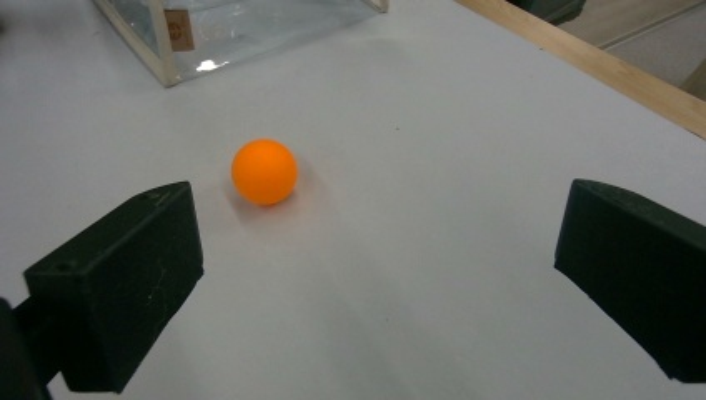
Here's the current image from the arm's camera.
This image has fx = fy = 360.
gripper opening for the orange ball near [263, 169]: 38 mm
